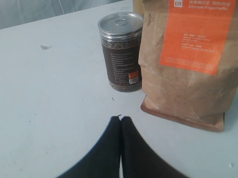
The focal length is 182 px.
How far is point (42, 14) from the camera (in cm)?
67.3
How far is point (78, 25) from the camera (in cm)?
59.3
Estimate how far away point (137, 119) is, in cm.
28.2
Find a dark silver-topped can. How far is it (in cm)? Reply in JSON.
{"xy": [121, 51], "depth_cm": 27.1}
